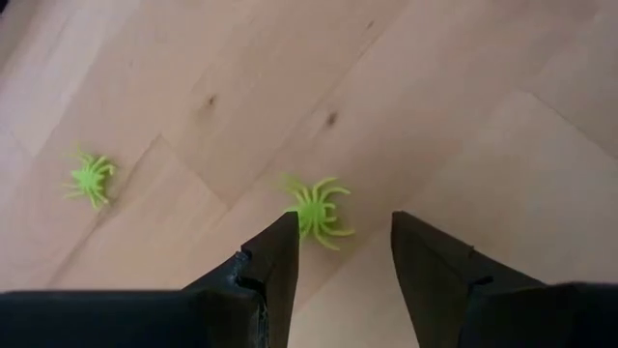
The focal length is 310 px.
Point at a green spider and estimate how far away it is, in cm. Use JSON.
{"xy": [314, 218], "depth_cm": 11.6}
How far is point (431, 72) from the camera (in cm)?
10.6
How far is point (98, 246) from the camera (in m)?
0.143
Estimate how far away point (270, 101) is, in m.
0.121
